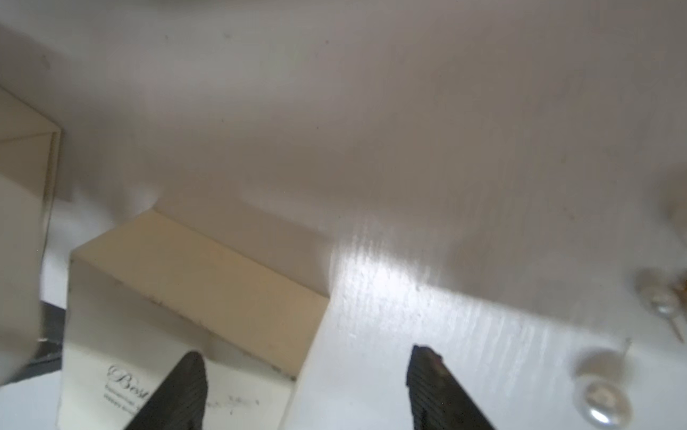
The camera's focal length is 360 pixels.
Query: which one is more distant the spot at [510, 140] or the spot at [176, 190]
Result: the spot at [176, 190]
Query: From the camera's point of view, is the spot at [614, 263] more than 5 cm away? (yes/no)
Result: yes
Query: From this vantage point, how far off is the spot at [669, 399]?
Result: ~12.1 cm
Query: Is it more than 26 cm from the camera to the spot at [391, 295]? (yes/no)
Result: no
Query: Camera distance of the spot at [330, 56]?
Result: ~10.2 cm
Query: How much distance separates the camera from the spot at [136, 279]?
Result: ~10.2 cm
